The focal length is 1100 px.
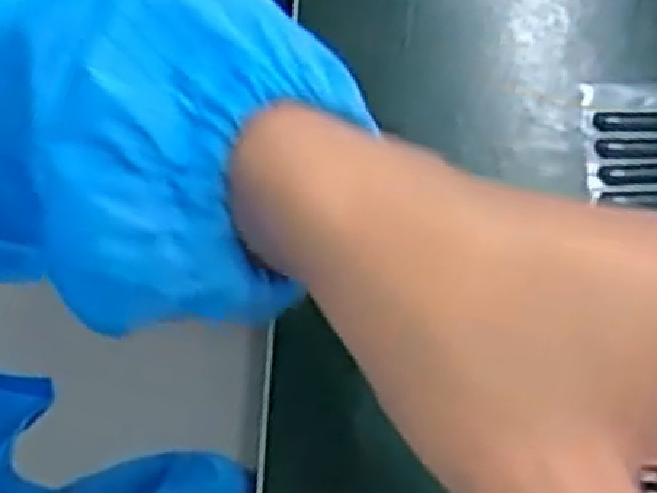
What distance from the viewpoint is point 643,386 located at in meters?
0.192

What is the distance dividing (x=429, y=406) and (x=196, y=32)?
10.6cm

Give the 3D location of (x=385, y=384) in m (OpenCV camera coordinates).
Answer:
(0.011, 0.027, 0.217)

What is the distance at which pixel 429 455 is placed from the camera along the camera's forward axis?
0.212m

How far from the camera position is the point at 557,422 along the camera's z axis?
0.196 m

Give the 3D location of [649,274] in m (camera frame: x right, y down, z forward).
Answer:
(0.058, 0.005, 0.193)

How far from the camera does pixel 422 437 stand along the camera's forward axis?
21.2 centimetres

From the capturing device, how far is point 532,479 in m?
0.200

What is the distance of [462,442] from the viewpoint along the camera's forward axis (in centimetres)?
20.6

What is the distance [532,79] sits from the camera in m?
0.406

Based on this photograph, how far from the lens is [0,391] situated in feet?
1.717

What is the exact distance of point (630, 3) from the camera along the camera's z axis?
1.411ft

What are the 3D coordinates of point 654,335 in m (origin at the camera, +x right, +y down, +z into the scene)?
(0.057, 0.016, 0.189)
